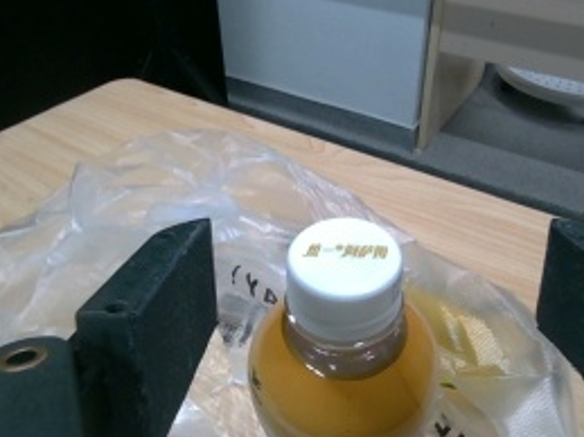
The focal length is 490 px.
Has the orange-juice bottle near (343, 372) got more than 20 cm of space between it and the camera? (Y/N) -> N.
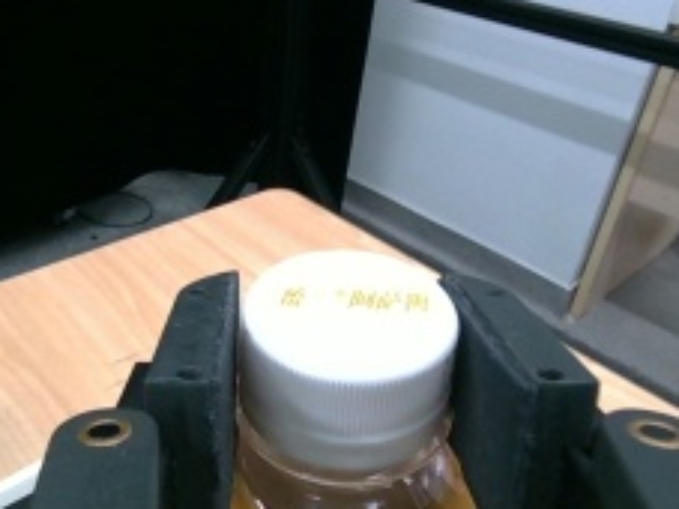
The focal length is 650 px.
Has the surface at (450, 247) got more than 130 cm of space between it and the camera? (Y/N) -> Y.
